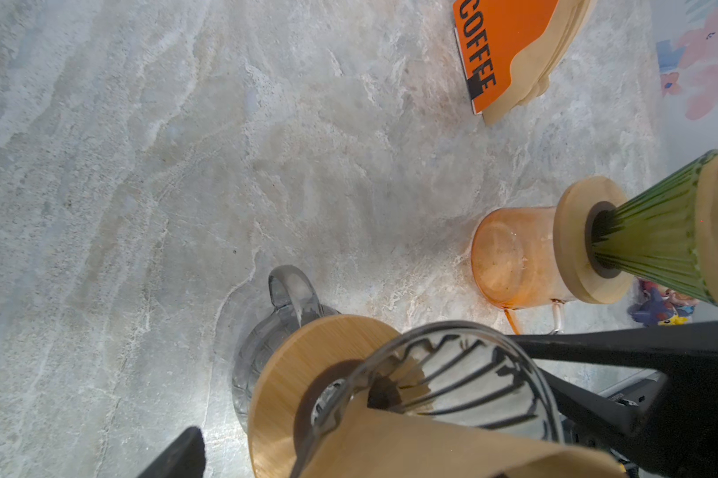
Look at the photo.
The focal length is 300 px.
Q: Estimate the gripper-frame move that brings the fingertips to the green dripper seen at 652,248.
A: 8.7 inches right, then 0.5 inches up, then 4.7 inches forward
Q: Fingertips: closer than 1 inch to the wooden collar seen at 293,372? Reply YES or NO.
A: NO
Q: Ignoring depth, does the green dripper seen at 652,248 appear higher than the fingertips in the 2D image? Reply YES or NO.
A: YES
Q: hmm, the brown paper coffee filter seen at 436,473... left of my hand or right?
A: right
